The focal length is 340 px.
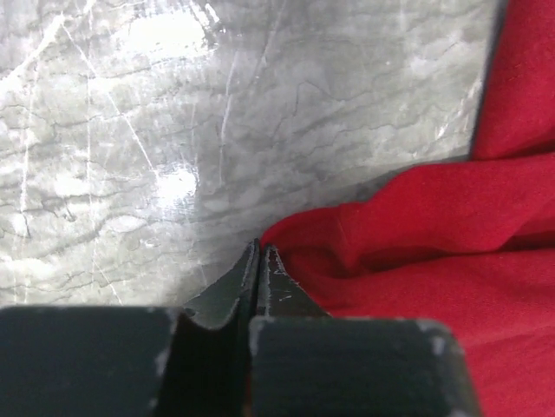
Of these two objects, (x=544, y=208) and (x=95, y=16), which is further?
(x=544, y=208)

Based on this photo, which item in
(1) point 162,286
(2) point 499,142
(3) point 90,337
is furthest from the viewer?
(1) point 162,286

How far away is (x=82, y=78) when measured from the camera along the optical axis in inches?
4.56

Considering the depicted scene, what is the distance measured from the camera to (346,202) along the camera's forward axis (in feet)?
0.479

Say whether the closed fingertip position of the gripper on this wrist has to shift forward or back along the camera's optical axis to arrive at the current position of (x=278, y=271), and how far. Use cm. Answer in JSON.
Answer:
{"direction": "back", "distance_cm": 4.2}

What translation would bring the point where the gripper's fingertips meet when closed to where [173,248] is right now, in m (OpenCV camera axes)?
(-0.040, -0.001, 0.001)

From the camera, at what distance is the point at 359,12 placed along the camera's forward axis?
113 millimetres

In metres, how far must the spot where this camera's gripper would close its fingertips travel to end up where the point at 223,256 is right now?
0.019

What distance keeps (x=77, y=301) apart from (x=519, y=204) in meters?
0.199

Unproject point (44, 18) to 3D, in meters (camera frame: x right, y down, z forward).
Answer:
(-0.074, -0.061, 0.107)

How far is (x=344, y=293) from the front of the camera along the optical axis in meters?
0.143

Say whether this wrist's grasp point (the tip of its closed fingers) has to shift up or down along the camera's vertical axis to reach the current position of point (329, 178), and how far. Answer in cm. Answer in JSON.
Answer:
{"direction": "up", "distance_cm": 3.1}

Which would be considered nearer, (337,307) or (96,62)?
(96,62)

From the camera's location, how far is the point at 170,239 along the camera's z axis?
0.148m

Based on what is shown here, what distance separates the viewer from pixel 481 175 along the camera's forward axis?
0.134m

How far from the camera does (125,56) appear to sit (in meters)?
0.114

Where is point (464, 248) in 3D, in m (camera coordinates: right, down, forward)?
(0.083, 0.017, 0.148)

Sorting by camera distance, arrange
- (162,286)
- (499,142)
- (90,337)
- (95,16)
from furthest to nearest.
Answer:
1. (162,286)
2. (499,142)
3. (95,16)
4. (90,337)

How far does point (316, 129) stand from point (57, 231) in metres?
0.116

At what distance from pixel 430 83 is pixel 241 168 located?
0.078 m

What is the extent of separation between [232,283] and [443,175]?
9.8cm

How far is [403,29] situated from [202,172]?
0.293 feet

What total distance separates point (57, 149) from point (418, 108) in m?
0.138

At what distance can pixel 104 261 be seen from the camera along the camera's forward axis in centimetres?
15.1

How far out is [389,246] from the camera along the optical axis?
0.152 m

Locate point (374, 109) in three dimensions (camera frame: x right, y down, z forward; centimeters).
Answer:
(3.7, -3.9, 12.9)
